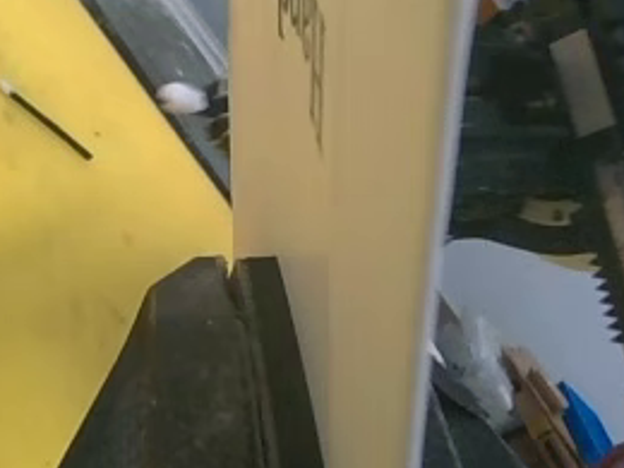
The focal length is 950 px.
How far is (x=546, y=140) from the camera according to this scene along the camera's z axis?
182 millimetres

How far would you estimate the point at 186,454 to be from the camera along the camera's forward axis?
63 mm

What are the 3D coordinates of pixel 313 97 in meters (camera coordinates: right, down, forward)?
(0.000, -0.009, 0.064)

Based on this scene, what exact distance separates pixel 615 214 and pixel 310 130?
13.0 centimetres

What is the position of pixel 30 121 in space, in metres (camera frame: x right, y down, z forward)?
(-0.098, -0.039, 0.321)

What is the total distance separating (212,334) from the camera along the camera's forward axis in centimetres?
7.3

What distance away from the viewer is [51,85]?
0.353 metres

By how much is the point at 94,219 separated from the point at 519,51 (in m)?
0.179

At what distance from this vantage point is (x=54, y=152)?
12.74 inches

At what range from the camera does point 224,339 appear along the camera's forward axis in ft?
0.237

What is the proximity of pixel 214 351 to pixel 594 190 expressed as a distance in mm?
128

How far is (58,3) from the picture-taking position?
0.410 metres

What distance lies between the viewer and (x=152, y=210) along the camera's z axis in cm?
36.7

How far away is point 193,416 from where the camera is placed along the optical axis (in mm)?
65

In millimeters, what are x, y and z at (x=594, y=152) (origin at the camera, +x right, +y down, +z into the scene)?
(50, -15, 182)
